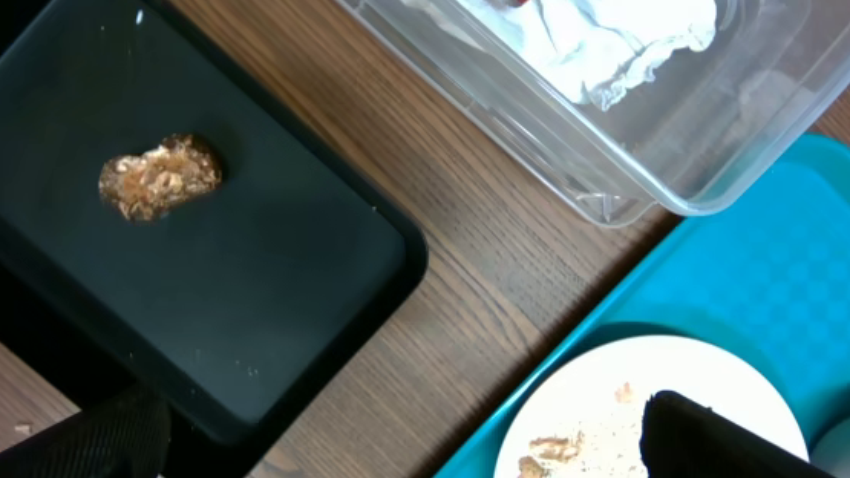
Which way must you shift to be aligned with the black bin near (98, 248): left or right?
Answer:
left
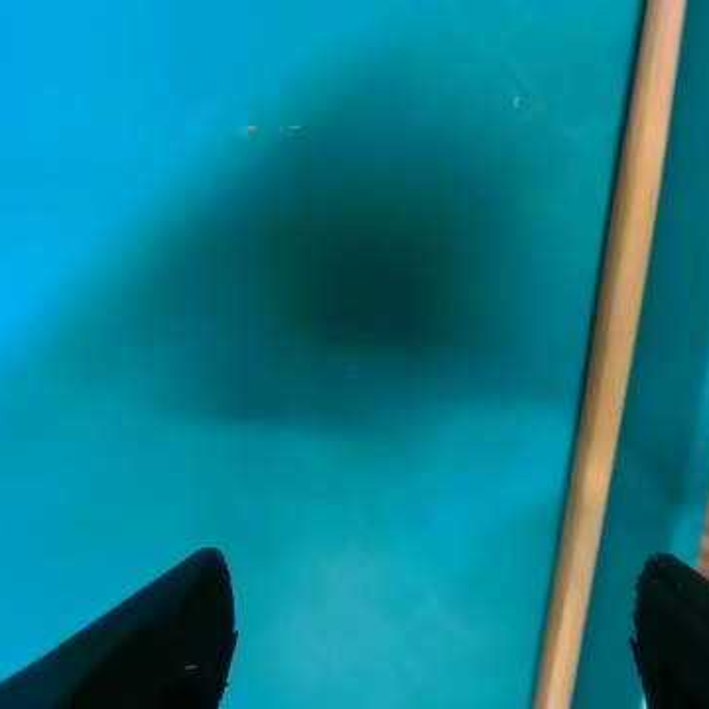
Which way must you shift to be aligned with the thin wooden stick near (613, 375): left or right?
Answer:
right
